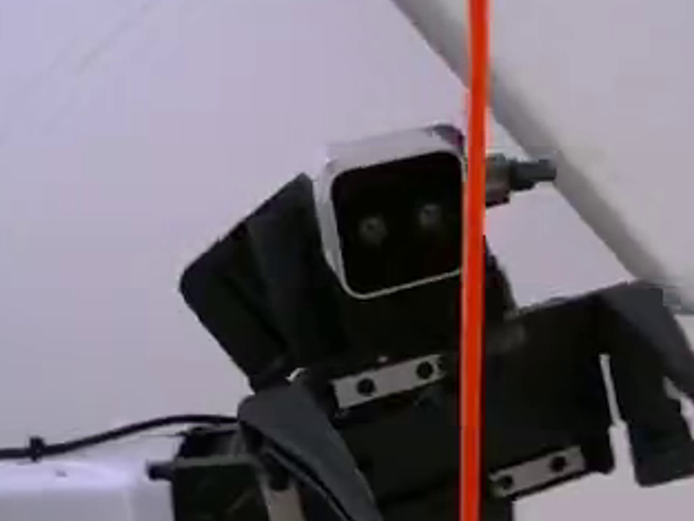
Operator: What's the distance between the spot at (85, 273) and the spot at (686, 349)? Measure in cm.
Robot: Close to 73.7 cm.
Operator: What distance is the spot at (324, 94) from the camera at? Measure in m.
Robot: 0.931 m from the camera.
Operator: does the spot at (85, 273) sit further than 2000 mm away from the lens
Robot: No
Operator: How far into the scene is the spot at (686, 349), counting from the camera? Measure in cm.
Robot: Looks like 24.2 cm.
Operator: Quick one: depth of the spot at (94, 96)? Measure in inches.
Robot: About 35.3 in from the camera.
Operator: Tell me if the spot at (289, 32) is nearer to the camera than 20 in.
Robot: No
